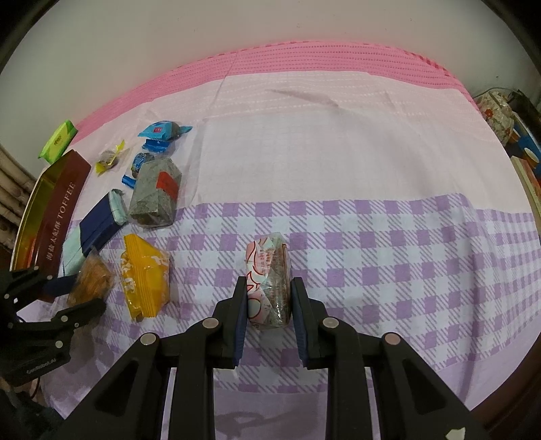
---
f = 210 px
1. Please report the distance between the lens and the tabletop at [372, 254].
Around 0.138 m.
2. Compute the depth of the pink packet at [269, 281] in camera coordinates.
Its depth is about 0.097 m.
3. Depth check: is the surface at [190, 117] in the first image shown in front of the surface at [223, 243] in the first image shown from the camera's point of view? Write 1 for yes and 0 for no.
0
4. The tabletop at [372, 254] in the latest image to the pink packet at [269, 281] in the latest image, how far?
They're about 0.086 m apart.
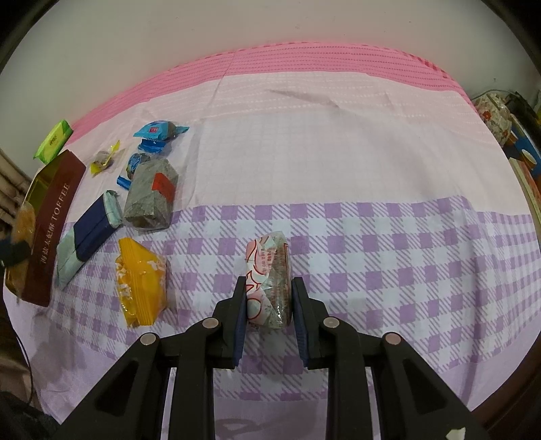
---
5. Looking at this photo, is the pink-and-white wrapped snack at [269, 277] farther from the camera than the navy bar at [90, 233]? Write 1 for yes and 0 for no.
0
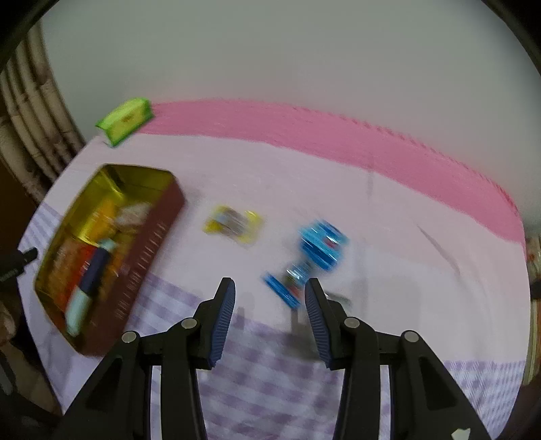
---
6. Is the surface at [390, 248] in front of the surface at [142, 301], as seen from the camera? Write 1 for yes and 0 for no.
0
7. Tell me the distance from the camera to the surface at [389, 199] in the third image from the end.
Depth: 0.151 m.
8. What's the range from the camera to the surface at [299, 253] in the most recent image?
Looks like 0.234 m.
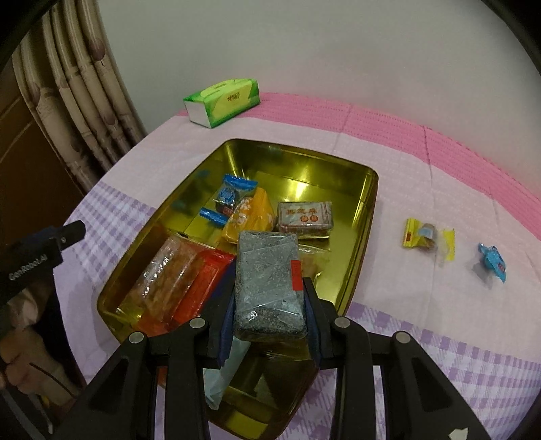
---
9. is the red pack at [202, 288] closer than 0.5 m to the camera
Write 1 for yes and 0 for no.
1
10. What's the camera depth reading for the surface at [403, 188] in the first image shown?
It's 0.153 m away.
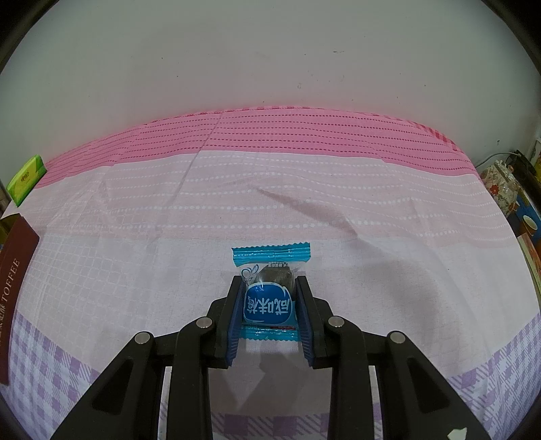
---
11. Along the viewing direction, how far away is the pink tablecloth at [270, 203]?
Looks like 0.220 m.
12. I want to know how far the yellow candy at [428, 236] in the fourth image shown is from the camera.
Roughly 0.198 m.
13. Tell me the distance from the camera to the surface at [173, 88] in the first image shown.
Roughly 0.295 m.
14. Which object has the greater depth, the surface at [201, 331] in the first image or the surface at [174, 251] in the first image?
That would be the surface at [174, 251] in the first image.
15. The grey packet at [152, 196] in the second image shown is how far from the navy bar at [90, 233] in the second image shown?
About 0.096 m apart.
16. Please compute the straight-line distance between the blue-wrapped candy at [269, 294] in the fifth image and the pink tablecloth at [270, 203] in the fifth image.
Approximately 0.127 m.
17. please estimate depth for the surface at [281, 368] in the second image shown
Somewhere near 0.112 m.
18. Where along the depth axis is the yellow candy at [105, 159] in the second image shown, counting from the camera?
I'd estimate 0.204 m.
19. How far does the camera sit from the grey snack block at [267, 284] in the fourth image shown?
0.108 m.
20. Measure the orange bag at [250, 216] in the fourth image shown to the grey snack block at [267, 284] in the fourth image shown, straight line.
About 0.120 m.
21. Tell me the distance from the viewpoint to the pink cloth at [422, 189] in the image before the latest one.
It's roughly 0.254 m from the lens.
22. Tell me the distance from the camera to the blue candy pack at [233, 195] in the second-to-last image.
It's 0.256 m away.
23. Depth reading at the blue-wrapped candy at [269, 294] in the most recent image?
The blue-wrapped candy at [269, 294] in the most recent image sits about 0.111 m away.
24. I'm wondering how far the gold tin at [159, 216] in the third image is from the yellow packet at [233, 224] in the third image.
About 0.087 m, straight-line.
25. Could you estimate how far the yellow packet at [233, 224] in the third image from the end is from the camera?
It's roughly 0.246 m from the lens.
